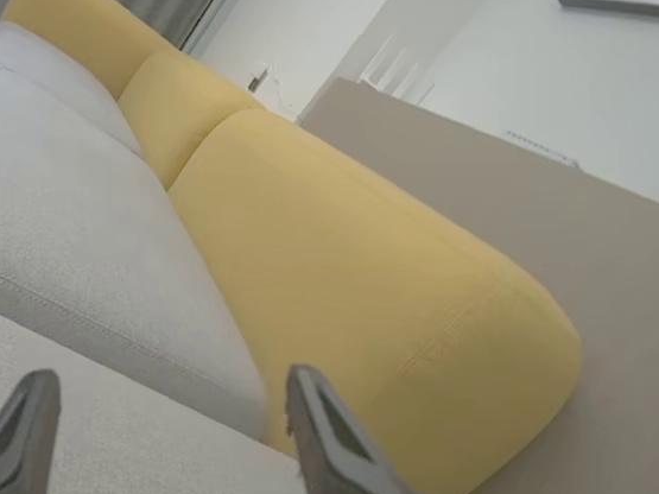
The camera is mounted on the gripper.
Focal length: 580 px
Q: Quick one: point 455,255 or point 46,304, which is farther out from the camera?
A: point 455,255
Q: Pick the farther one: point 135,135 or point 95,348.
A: point 135,135
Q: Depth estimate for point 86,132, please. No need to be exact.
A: roughly 1.3 metres
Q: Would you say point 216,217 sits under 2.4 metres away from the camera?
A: yep
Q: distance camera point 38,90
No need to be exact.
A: roughly 1.4 metres
